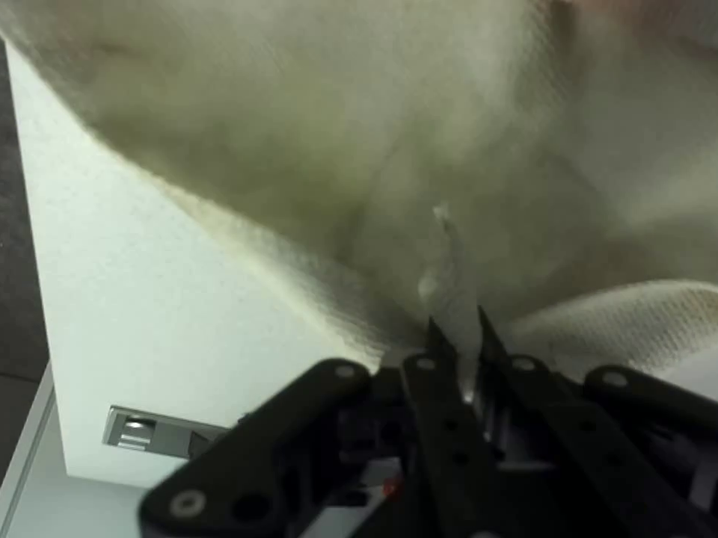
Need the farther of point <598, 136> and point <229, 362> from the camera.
point <229, 362>
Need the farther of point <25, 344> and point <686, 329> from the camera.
point <25, 344>
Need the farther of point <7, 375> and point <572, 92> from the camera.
point <7, 375>
